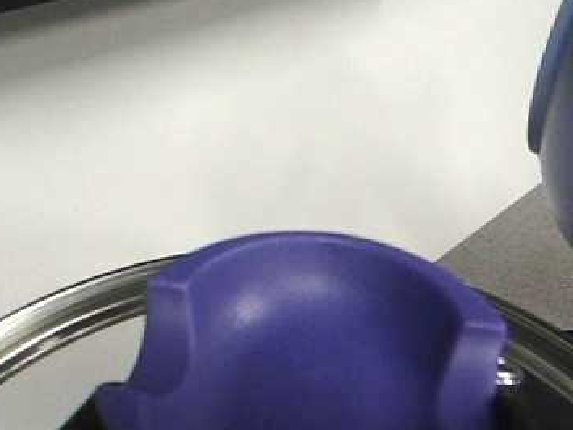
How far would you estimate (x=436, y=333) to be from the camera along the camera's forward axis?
0.12 metres

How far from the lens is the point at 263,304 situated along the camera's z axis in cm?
12.6

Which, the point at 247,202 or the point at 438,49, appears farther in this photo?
the point at 438,49

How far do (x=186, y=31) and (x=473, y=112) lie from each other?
1.065 feet

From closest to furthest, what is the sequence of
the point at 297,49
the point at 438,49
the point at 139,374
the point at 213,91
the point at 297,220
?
the point at 139,374
the point at 213,91
the point at 297,49
the point at 297,220
the point at 438,49

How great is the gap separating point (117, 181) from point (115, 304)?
22.3cm

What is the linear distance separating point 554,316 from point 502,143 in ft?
0.61

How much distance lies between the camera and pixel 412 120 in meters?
0.60

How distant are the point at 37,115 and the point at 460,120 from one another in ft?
1.26

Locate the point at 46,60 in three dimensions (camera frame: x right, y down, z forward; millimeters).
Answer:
(-107, -68, 360)

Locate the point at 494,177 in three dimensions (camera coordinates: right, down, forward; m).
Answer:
(0.192, -0.035, 0.729)

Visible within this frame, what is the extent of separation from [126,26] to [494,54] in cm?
37.3

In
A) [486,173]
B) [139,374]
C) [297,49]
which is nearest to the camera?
[139,374]

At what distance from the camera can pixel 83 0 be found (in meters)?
0.36

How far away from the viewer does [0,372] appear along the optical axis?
0.576ft

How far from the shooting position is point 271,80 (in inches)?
18.62

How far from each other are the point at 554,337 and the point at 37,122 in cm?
26.3

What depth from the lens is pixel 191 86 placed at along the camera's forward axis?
42.7 centimetres

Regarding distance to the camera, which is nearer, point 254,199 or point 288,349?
point 288,349

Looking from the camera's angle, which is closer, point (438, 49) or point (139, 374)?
point (139, 374)

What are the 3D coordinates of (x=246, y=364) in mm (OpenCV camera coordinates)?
(-6, 22, 119)

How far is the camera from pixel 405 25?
556 mm

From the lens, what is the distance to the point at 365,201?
0.58 metres
